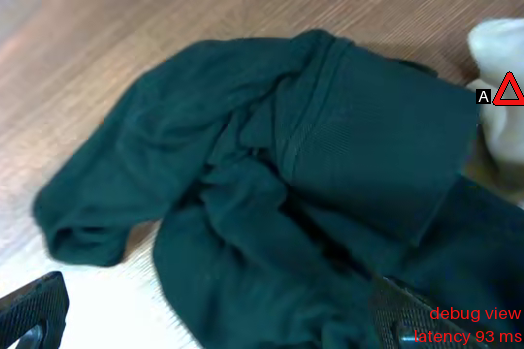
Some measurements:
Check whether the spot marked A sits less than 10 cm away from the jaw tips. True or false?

False.

